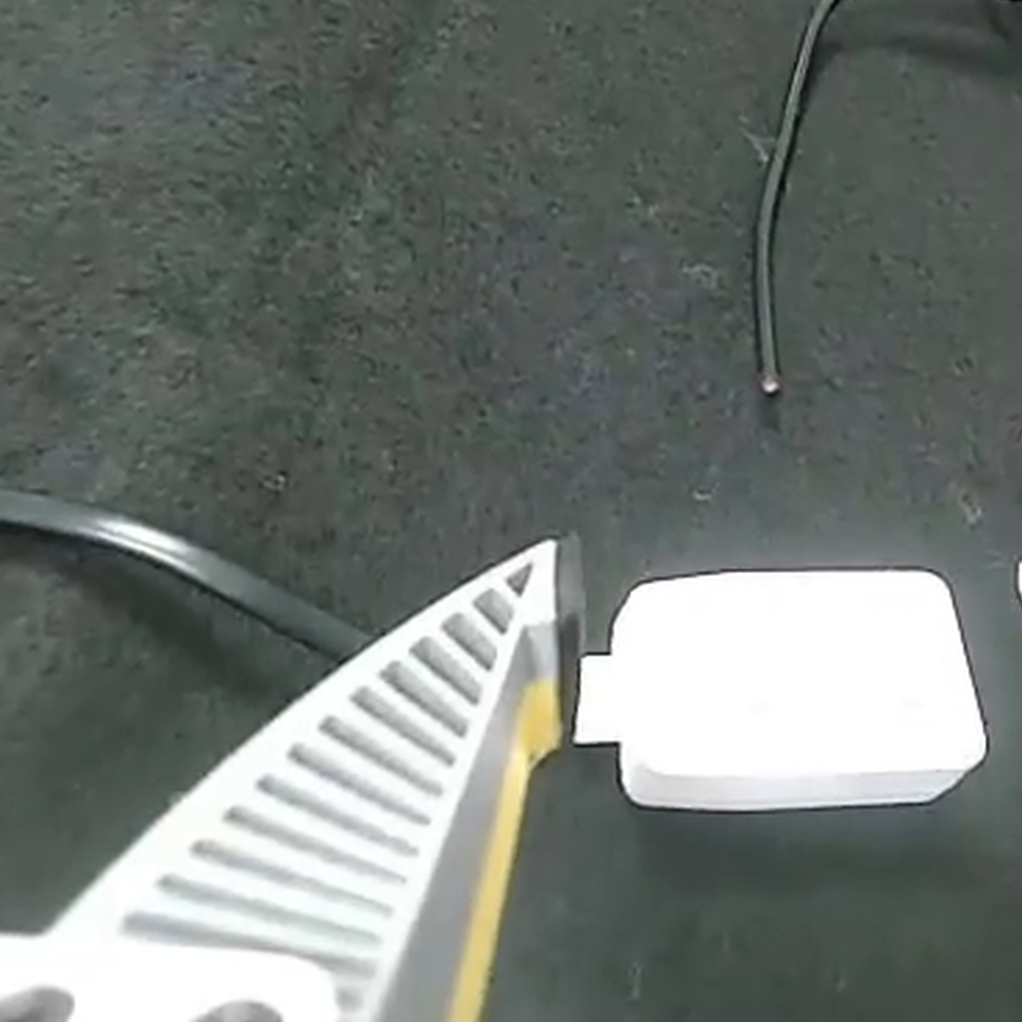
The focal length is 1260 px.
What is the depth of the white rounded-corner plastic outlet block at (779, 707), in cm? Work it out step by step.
True span ≈ 3.3 cm
Endpoints: (775, 574), (782, 807)
Span in pixels = √((782 - 775)² + (807 - 574)²) = 233 px
Depth = focal length × true span / span in pixels = 1260 × 3.3 / 233 = 17.8 cm
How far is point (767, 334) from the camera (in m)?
0.228
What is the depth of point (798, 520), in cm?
21.4
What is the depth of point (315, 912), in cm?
8.2
